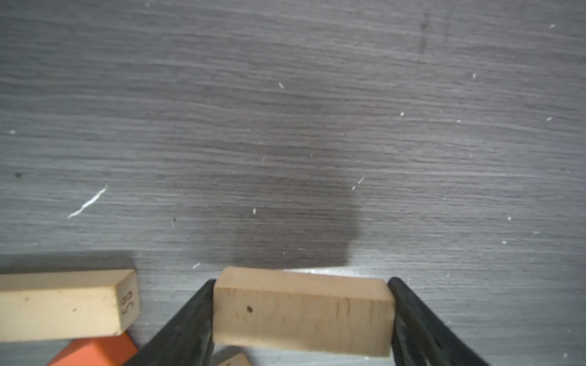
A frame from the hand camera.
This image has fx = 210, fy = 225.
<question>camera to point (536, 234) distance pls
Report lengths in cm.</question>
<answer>12.9 centimetres</answer>
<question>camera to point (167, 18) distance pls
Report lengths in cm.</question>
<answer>9.8 centimetres</answer>
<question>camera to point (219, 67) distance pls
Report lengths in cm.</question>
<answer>10.2 centimetres</answer>
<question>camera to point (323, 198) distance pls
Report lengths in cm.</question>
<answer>11.4 centimetres</answer>
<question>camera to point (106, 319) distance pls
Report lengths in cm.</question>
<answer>9.8 centimetres</answer>
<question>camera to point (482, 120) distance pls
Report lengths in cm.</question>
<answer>11.7 centimetres</answer>
